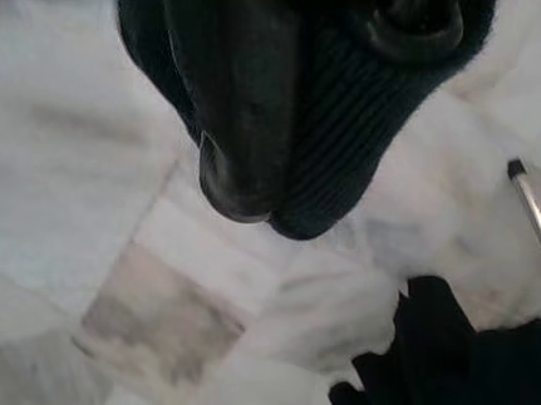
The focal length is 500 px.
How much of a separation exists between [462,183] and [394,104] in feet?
2.969

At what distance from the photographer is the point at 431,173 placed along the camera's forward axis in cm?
89.4

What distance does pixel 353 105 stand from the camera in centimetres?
6.5

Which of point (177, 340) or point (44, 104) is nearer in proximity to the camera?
point (44, 104)

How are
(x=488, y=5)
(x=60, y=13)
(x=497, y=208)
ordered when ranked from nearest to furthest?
(x=488, y=5), (x=60, y=13), (x=497, y=208)

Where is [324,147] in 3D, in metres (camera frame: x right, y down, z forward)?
(0.007, -0.008, 0.071)

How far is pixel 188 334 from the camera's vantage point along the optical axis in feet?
3.358

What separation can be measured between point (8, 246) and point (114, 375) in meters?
0.370

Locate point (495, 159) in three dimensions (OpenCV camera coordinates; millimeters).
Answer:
(398, -75, 893)

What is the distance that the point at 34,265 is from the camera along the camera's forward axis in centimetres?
90.4

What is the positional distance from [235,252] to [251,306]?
0.137m

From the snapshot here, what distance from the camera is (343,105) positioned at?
6.5 centimetres

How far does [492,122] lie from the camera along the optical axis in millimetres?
860

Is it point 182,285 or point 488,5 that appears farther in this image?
point 182,285

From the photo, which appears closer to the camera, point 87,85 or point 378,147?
point 378,147

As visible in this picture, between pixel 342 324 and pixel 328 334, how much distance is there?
3.9 centimetres

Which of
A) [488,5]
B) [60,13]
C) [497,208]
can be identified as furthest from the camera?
[497,208]

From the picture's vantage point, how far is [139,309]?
97.6cm

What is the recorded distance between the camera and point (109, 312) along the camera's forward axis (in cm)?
97.4

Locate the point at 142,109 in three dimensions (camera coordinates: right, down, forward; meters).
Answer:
(-0.197, -0.142, 0.790)

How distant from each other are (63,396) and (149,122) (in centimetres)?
67.5

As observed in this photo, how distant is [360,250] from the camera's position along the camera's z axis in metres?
0.958

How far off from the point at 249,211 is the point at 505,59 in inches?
33.36
